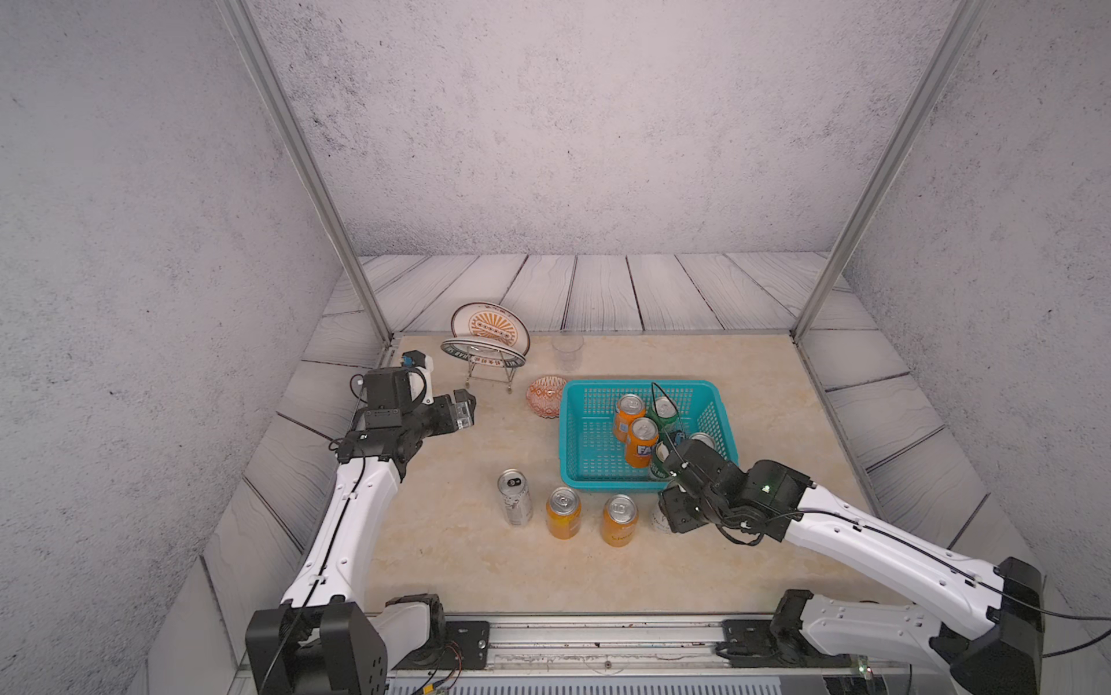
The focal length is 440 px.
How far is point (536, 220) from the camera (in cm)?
100.9
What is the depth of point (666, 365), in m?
1.170
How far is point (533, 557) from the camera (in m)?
0.850
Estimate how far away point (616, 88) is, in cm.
81.2
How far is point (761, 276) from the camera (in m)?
1.129
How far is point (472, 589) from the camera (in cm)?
81.1
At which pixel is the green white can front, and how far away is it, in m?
(658, 469), 0.866 m
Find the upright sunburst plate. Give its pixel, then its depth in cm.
(484, 320), 105.5 cm
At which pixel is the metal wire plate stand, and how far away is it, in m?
(498, 366), 1.109 m
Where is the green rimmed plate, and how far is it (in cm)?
(474, 350), 102.6 cm
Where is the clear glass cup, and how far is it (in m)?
(568, 356), 1.155 m
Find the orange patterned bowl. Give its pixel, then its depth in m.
(543, 394), 1.077 m
